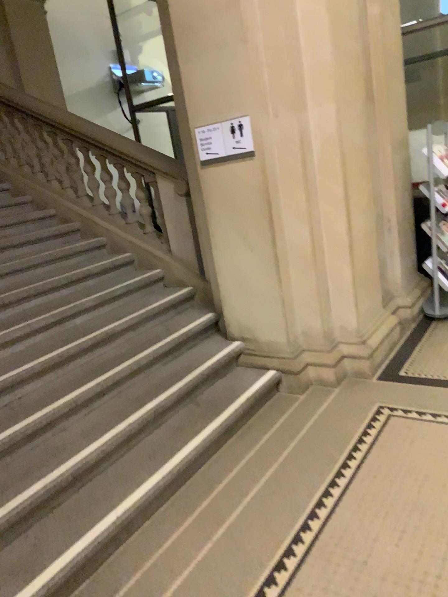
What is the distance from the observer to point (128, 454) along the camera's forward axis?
2627 mm

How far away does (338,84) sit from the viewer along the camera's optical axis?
3.19 metres

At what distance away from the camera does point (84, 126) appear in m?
4.56

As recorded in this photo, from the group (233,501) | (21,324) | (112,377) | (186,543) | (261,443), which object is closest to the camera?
(186,543)

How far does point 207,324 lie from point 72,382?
1.22m

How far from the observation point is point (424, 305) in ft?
14.2

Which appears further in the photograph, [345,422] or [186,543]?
[345,422]

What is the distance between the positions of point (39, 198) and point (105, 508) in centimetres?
348

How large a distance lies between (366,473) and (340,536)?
0.44 metres

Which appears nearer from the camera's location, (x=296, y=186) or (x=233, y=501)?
(x=233, y=501)

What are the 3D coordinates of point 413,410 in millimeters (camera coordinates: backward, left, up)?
(-2891, -1111, -693)

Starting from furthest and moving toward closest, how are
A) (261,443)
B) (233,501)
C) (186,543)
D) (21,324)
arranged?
(21,324), (261,443), (233,501), (186,543)

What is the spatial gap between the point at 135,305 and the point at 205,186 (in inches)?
41.5

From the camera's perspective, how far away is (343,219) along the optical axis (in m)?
3.27

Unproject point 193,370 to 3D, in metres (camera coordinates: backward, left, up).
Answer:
(-3.17, 0.19, -0.51)

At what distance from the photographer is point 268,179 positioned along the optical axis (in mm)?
3158

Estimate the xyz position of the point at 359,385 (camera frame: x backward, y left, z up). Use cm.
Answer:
(-331, -91, -62)

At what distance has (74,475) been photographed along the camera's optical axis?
95.0 inches

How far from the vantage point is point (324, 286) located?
3.39 m

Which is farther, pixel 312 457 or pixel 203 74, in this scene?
pixel 203 74

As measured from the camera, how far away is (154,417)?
2963mm

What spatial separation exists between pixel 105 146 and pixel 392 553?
3.83 meters

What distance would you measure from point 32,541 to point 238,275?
79.4 inches
